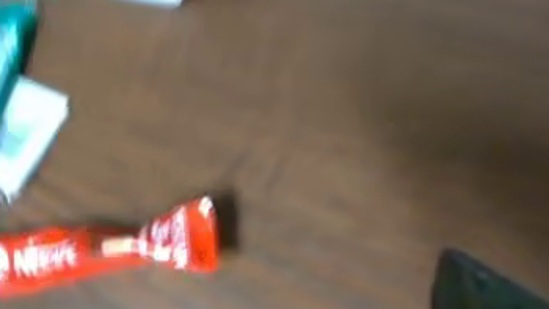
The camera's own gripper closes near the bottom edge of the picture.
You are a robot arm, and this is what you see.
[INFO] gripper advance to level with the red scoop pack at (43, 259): 14 cm
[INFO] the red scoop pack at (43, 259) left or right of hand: Left
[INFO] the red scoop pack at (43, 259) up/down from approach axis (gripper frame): Down 12 cm
